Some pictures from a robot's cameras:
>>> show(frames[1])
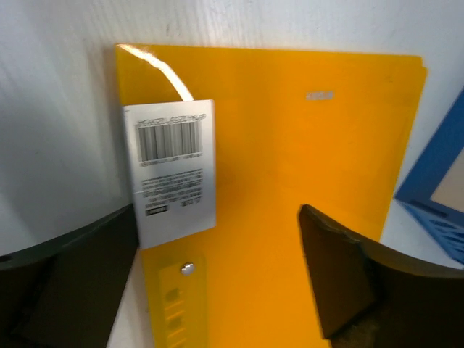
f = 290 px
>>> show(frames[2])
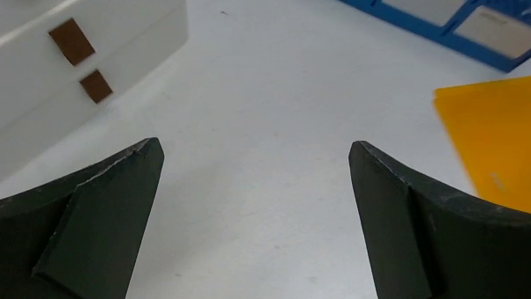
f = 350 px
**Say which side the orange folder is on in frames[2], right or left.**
right

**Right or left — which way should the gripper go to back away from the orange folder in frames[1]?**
left

